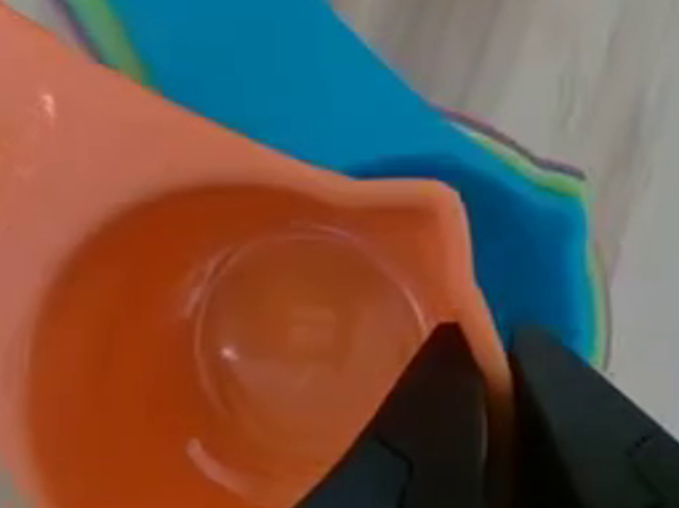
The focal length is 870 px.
i need the depth for the spot at pixel column 664, row 299
Answer: About 9.3 inches
What's the depth to the spot at pixel column 262, row 376?
Answer: About 4.7 inches
camera to the spot at pixel column 661, row 355 distance pls
Answer: About 9.3 inches
Please compare the spot at pixel column 211, row 142 and the spot at pixel column 672, row 379 and say which is nearer to the camera.
Answer: The spot at pixel column 211, row 142
What is the distance between the camera and the spot at pixel column 414, row 54?
Answer: About 9.1 inches
Tell me the distance from the camera to the spot at pixel column 645, row 482.
Answer: About 2.6 inches
If you stretched a string from the spot at pixel column 211, row 142 straight to the spot at pixel column 645, row 482, how long would it be?
Answer: About 2.2 inches
How far is the spot at pixel column 661, row 355 from the spot at pixel column 664, row 299?
Answer: About 0.6 inches
